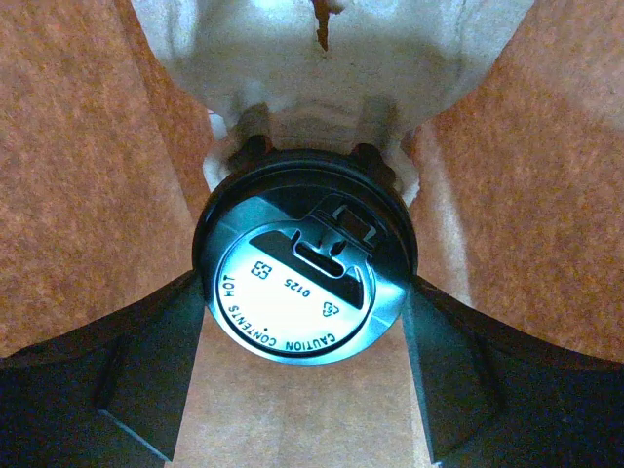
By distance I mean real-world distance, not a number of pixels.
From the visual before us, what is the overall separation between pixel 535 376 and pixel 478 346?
2.1 cm

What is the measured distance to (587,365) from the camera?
6.1 centimetres

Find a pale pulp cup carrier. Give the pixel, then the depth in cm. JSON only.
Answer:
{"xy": [331, 58], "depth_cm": 14.1}

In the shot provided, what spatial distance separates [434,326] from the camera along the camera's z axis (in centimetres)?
11.0

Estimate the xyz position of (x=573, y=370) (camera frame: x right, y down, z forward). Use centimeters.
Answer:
(3.7, 1.9, 5.3)

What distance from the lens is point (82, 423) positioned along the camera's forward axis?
6.7 cm

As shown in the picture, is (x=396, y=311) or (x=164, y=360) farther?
(x=396, y=311)

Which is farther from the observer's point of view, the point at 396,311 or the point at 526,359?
the point at 396,311

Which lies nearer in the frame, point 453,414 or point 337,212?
point 453,414

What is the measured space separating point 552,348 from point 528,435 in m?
0.021

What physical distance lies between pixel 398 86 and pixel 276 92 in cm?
4.7

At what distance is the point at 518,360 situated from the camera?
6.7 centimetres

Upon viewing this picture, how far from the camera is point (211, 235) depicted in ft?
0.409

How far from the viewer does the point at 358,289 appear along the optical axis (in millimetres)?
133

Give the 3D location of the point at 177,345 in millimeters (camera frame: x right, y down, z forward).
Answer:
(-40, 34, 116)

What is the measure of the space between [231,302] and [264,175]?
46 millimetres

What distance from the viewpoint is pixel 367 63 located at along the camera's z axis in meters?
0.142

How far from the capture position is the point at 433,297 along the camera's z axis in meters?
0.115
